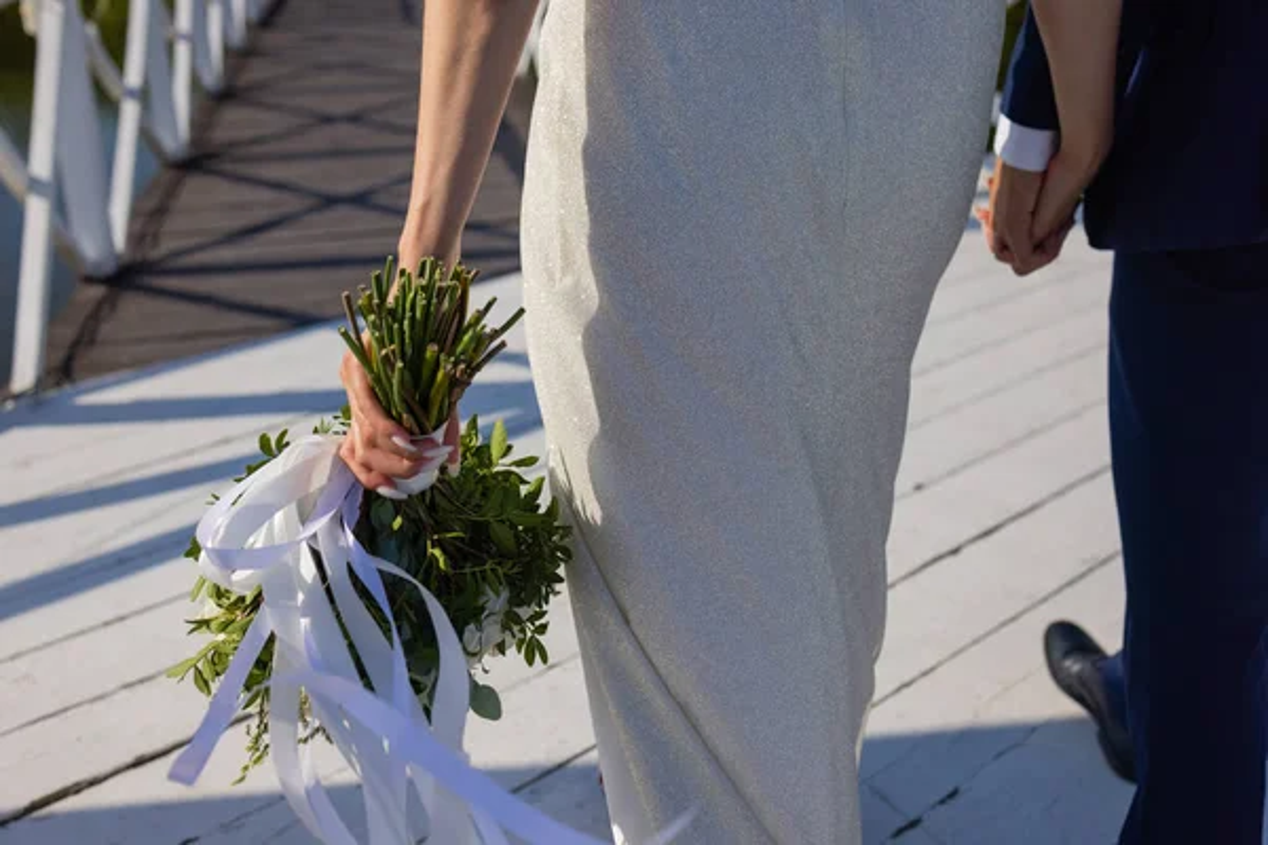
Question: please estimate depth for the black dress shoe
I need it in feet. Round it.
Answer: About 9 feet.

